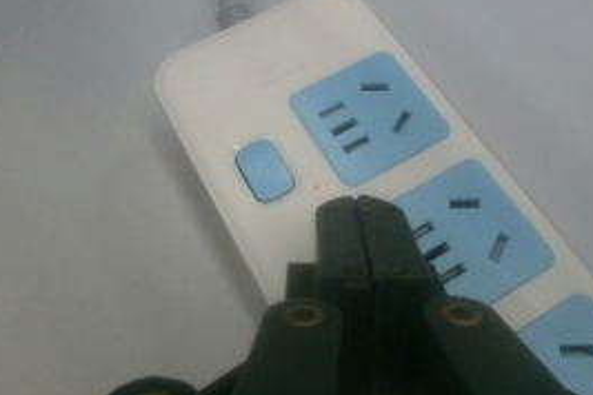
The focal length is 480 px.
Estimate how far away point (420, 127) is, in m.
0.132
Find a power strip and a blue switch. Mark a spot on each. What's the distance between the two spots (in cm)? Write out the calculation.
Power strip: pixel (376, 171), depth ≈ 12.7 cm
Blue switch: pixel (267, 171), depth ≈ 12.8 cm
Gap in the image plane ≈ 2.9 cm
Depth gap = 12.8 - 12.7 = 0.1 cm
Distance = √(gap in the image plane² + depth gap²) = √(2.9² + 0.1²) = 2.9 cm
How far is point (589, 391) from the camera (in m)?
0.105
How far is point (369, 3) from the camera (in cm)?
18.7
